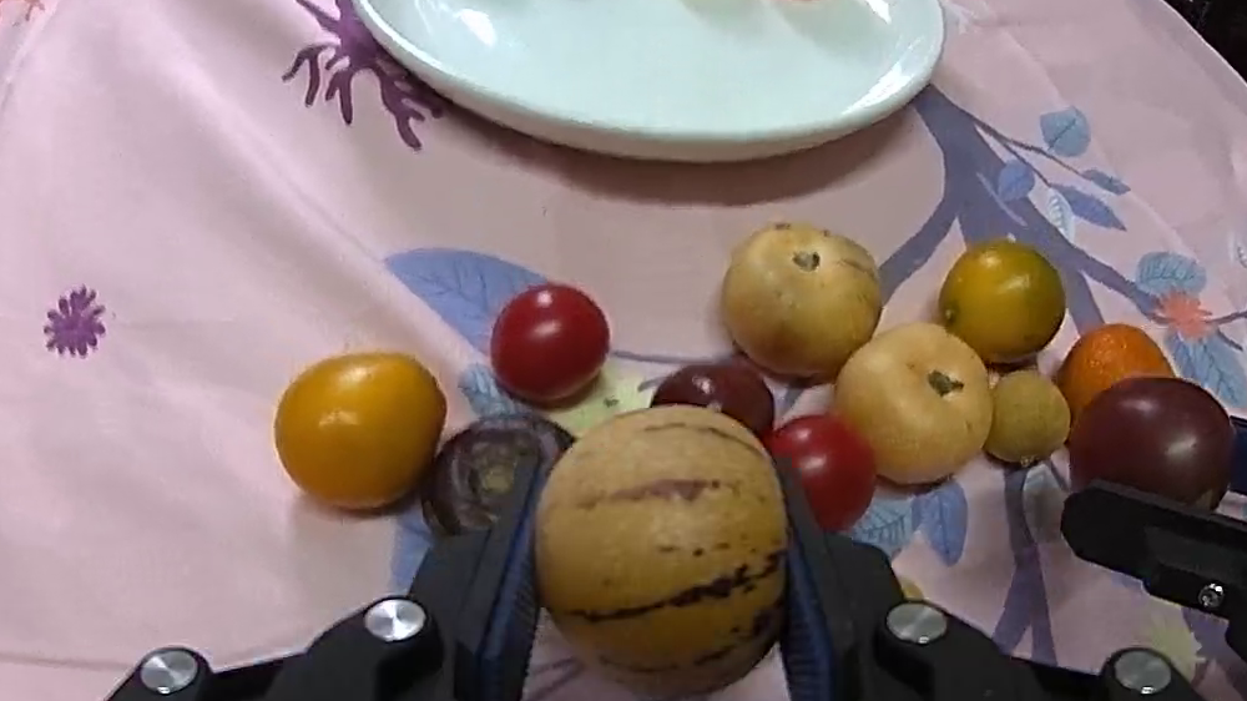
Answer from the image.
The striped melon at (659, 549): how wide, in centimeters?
3.3 cm

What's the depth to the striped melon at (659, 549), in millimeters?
88 mm

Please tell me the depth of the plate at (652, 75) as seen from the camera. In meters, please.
0.290 m

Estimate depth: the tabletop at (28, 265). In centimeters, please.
20.3 cm

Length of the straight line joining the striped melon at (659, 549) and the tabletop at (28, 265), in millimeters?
251 mm

